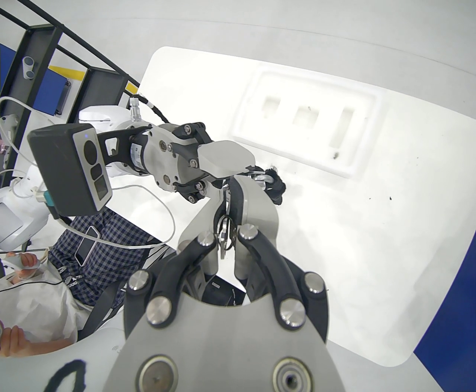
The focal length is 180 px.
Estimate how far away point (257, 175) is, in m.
0.16
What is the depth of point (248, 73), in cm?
48.5
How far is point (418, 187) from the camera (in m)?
0.37
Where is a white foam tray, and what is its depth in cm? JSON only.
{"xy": [318, 120], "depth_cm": 41.4}
